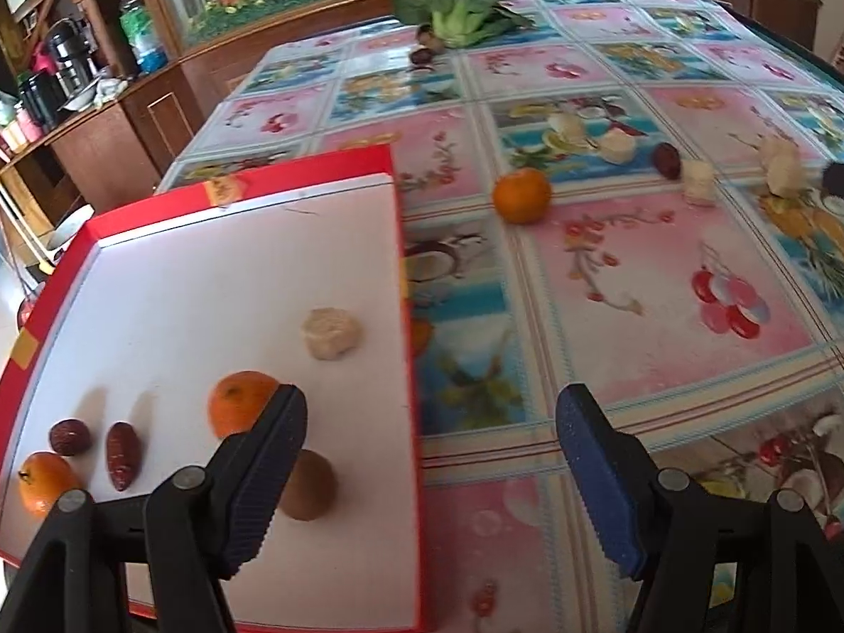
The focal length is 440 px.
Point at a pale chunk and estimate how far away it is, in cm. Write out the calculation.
Pixel: (329, 334)
Endpoints: (301, 334), (363, 334)
Apparent span = 363 − 301 = 62 px
True span ≈ 2.6 cm
Depth = focal length × true span ÷ apparent span = 440 × 2.6 ÷ 62 = 18.5 cm
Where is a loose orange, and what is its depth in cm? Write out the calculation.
Pixel: (521, 196)
Endpoints: (491, 196), (552, 196)
Apparent span = 552 − 491 = 61 px
True span ≈ 3.1 cm
Depth = focal length × true span ÷ apparent span = 440 × 3.1 ÷ 61 = 22.4 cm
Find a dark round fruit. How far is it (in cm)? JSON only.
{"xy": [70, 437], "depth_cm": 14.8}
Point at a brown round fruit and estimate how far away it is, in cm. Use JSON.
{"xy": [307, 495], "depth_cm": 12.6}
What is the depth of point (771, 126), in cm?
26.2
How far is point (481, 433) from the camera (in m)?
0.153
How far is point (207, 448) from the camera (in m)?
0.153
